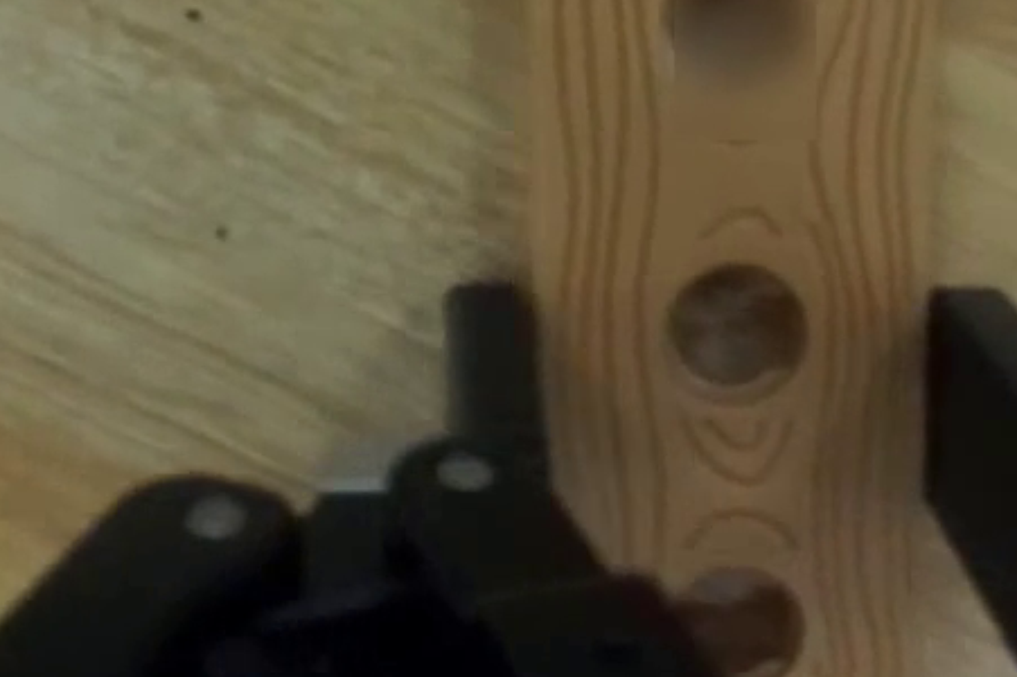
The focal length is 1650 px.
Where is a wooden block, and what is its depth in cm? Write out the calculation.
Location: (736, 150)
Edge pixels: (526, 249), (925, 240)
Size in pixels = √((925 − 526)² + (249 − 240)²) = 399 px
Real size ≈ 3.9 cm
Distance from the camera = focal length × real size / size in pixels = 1650 × 3.9 / 399 = 16.1 cm
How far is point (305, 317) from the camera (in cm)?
16.5
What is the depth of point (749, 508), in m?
0.162
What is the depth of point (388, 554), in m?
0.123
